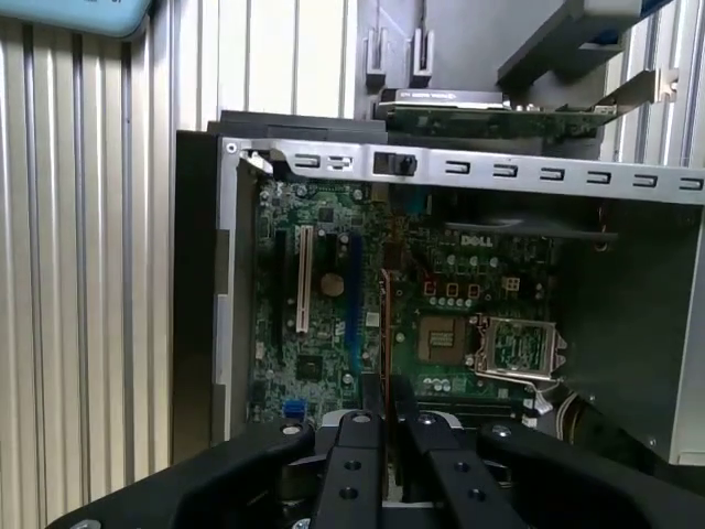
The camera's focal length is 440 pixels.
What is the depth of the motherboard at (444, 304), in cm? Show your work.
Real size ≈ 24.6 cm
Edge pixels: (256, 299), (550, 307)
Apparent size = √((550 − 256)² + (307 − 299)²) = 294 px
Depth = focal length × real size ÷ apparent size = 440 × 24.6 ÷ 294 = 36.8 cm
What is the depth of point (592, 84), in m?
0.36
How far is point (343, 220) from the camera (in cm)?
35.5
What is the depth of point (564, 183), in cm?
20.0
